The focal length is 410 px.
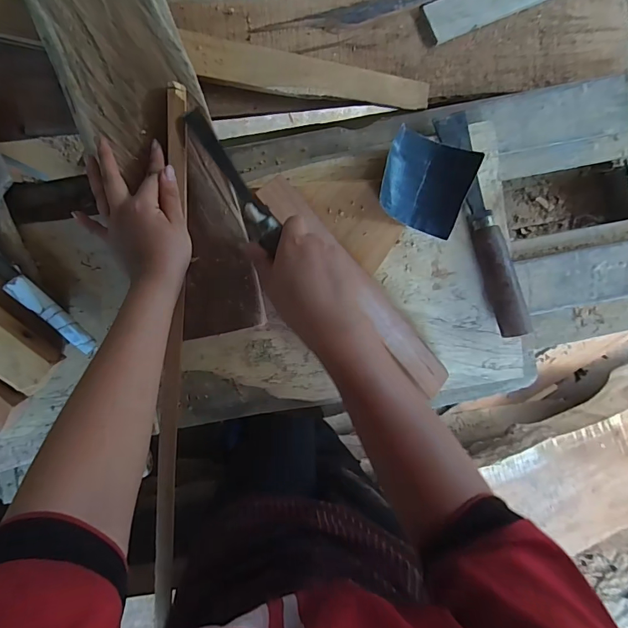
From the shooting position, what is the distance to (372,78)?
0.466m

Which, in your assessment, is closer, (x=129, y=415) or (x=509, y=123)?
(x=129, y=415)

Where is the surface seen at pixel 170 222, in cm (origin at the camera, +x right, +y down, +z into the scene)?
(-13.2, -8.4, 35.2)

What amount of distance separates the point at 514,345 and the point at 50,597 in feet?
1.575

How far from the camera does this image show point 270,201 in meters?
0.404

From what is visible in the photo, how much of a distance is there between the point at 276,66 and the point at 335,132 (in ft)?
0.335

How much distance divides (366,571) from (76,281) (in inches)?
17.55

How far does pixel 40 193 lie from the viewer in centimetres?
43.6

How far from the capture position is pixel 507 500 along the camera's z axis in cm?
96.0

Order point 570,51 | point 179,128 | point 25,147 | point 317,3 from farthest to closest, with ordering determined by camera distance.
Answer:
point 25,147 > point 570,51 > point 317,3 > point 179,128

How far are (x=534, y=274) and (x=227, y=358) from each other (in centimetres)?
38.1

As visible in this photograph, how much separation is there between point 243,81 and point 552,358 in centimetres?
118.3

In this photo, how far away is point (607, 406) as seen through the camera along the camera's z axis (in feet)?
3.471

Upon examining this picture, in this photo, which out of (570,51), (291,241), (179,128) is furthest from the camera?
(570,51)

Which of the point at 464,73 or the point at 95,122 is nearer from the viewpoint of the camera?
the point at 95,122

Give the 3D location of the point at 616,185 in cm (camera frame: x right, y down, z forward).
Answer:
(38.8, -17.0, 56.5)

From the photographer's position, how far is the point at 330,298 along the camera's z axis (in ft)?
1.024

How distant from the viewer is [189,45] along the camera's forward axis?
1.428ft

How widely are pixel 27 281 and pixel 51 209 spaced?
4.10 inches

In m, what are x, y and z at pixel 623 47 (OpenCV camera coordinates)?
(0.403, -0.354, 0.560)

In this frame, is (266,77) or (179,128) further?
(266,77)

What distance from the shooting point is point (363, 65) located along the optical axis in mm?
502

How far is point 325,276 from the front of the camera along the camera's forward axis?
0.322 metres
